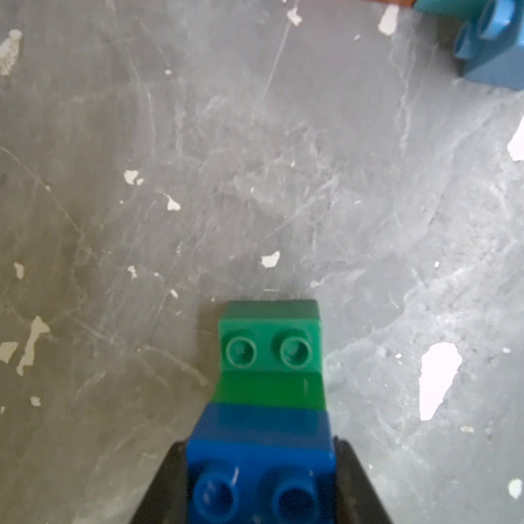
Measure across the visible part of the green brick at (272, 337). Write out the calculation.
Physical span ≈ 3.0 cm
Edge pixels: (219, 337), (320, 337)
Span in pixels = 320 - 219 = 101 px
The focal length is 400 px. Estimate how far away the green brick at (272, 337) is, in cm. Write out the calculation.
Depth = focal length * physical span / span in pixels = 400 * 3.0 / 101 = 11.9 cm
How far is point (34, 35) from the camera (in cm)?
13.6
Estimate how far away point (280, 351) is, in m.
0.112
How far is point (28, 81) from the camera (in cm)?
13.8
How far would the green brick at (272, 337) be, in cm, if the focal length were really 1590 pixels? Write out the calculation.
Depth = focal length * physical span / span in pixels = 1590 * 3.0 / 101 = 47.2 cm
